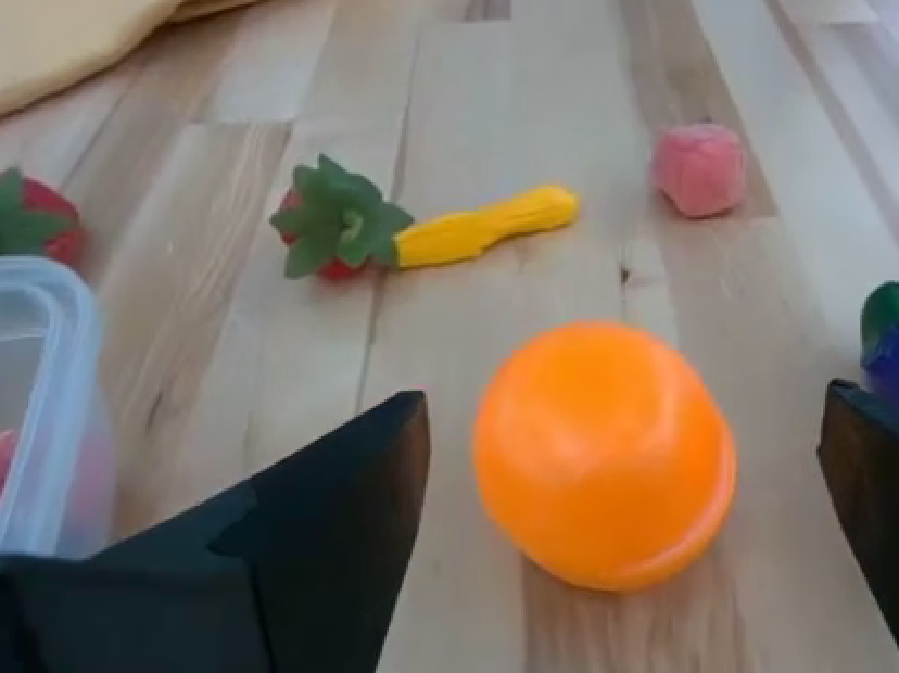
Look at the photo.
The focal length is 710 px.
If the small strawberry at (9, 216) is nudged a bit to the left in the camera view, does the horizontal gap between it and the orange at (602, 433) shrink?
No
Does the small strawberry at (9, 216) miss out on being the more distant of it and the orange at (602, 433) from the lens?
No
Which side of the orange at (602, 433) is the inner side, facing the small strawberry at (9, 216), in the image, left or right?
Left
